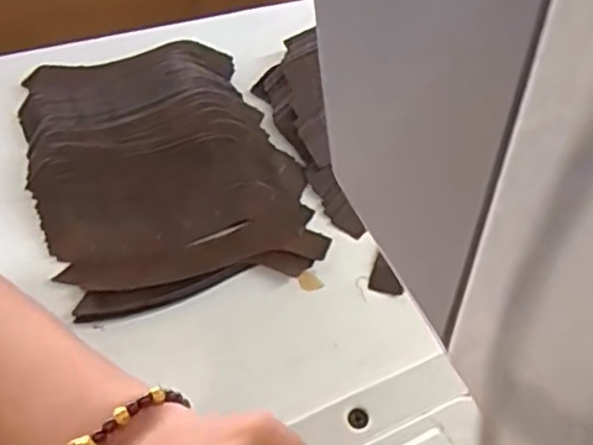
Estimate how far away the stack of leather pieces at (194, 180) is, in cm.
54.0
